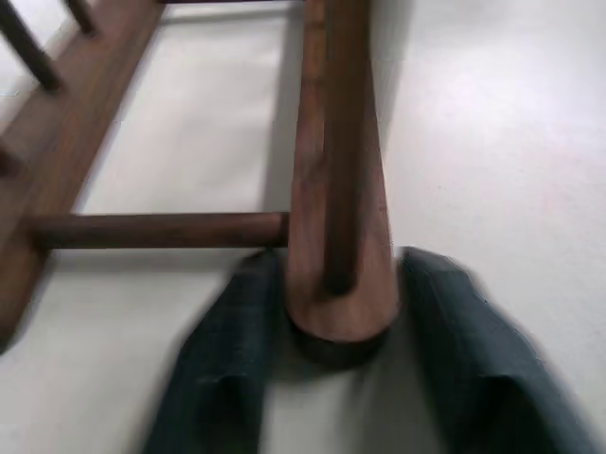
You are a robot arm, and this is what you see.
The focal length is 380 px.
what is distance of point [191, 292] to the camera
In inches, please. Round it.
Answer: 4 inches.
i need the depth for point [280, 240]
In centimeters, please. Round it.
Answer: 9 centimeters.
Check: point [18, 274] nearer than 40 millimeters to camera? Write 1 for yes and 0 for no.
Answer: 0
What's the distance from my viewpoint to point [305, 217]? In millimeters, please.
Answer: 91 millimeters.
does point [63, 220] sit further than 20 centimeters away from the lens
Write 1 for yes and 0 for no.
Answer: 0
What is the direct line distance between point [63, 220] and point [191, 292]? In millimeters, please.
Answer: 38 millimeters.
